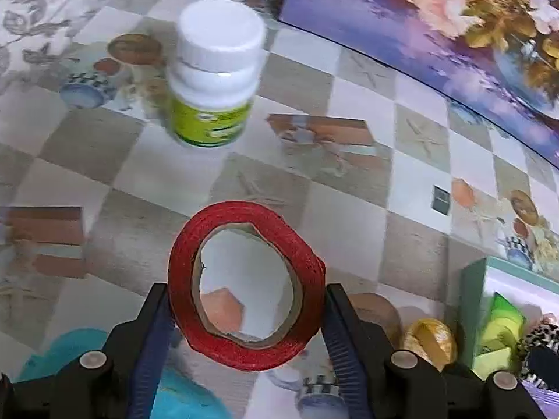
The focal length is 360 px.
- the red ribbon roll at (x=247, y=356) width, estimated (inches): 2.0
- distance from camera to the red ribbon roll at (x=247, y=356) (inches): 4.3
